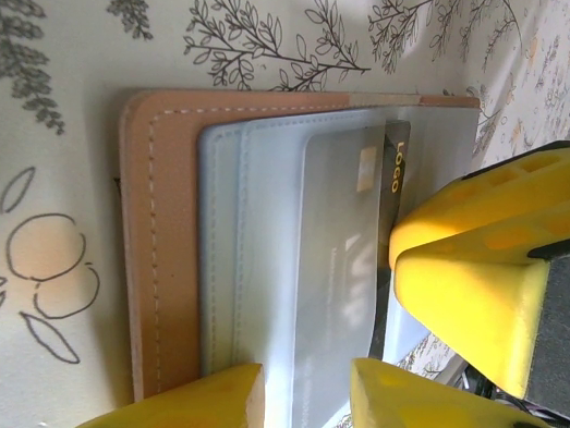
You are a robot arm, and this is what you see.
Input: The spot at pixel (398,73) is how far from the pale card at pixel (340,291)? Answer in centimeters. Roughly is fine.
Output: 7 cm
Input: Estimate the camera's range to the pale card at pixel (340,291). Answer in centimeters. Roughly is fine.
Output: 11 cm
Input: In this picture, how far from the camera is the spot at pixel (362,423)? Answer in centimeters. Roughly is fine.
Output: 8 cm
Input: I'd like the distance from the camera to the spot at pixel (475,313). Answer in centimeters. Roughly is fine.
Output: 10 cm
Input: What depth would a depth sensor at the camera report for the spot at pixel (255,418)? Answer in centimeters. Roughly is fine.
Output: 9 cm
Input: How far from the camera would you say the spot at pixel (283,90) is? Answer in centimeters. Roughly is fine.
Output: 9 cm
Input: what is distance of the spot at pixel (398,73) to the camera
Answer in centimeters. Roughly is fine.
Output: 13 cm
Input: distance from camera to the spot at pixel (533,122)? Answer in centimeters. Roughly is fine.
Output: 29 cm
